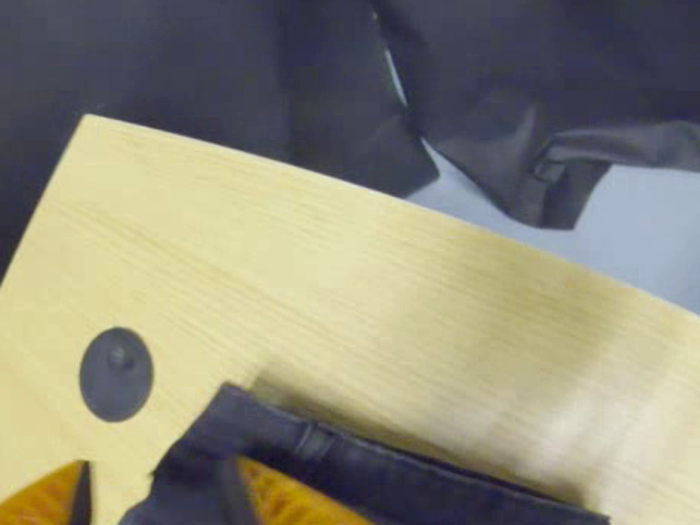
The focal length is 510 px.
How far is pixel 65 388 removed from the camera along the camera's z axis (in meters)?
0.258

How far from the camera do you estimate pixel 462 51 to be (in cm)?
70.8

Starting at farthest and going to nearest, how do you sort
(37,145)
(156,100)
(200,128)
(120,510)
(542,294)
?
1. (200,128)
2. (156,100)
3. (37,145)
4. (120,510)
5. (542,294)

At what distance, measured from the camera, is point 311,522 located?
10.6cm

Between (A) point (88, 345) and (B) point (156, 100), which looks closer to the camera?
(A) point (88, 345)

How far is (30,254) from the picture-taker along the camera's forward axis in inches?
12.13

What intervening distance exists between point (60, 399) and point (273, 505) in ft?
0.710

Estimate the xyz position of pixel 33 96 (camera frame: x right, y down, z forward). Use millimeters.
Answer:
(-224, -147, 291)

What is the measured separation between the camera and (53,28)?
10.96 inches

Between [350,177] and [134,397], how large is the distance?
0.768m

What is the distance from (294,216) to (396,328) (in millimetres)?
79

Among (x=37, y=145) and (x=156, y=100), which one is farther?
(x=156, y=100)

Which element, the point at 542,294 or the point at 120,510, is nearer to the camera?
the point at 542,294

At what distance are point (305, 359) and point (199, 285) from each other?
0.247ft

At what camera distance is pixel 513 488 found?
150mm

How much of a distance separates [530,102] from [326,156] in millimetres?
406

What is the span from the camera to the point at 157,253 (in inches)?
10.29

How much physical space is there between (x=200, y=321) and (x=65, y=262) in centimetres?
13.0

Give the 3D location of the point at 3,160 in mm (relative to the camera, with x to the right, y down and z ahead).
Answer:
(-250, -90, 292)

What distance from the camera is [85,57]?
0.311 m

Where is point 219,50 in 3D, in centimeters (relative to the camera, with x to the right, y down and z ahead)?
(-10.2, -21.7, 39.6)

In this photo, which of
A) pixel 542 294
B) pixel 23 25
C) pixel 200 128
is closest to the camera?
pixel 542 294

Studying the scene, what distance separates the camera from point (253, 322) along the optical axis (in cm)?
22.7
